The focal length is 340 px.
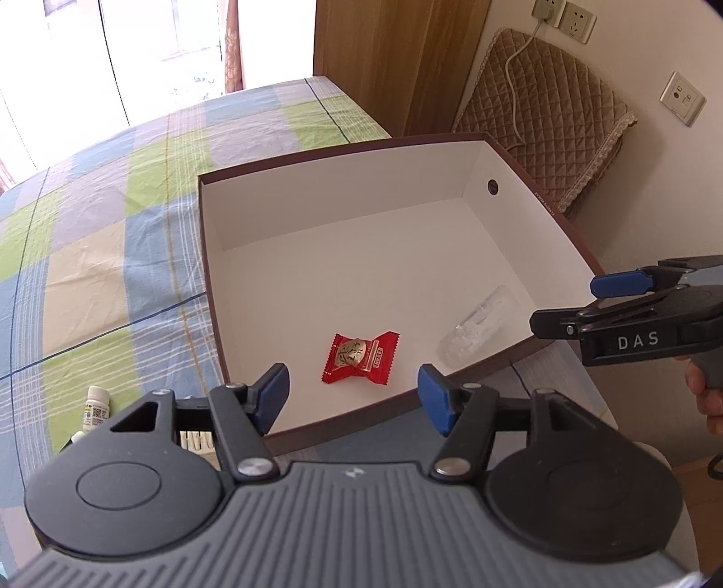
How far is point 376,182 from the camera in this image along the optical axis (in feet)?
1.26

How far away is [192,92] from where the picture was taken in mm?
1984

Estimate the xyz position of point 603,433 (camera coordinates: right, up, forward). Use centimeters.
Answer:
(6.1, -3.5, 6.1)

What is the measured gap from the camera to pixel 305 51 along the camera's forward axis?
622 mm

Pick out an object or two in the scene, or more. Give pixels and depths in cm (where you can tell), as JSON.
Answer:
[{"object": "clear plastic case", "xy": [478, 326]}, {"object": "brown box", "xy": [343, 149], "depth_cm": 32.9}, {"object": "red candy wrapper", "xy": [359, 359], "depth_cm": 29.0}, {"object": "small white bottle", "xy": [95, 407], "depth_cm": 24.6}]

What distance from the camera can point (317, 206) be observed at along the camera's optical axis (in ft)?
1.25

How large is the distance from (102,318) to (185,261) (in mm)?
129

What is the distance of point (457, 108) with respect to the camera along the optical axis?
0.94m

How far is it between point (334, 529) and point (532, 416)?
6.2 cm

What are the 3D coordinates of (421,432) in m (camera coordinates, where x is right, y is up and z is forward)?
(0.063, -0.136, 0.297)

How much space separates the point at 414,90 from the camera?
0.81 meters

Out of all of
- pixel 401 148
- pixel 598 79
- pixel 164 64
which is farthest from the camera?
pixel 164 64

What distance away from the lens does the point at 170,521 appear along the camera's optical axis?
4.1cm

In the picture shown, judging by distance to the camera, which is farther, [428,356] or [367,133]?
[367,133]

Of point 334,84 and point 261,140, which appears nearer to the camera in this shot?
point 261,140

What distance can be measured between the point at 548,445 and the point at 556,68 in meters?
0.84

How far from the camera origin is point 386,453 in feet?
0.93

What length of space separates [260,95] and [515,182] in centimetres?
52.7
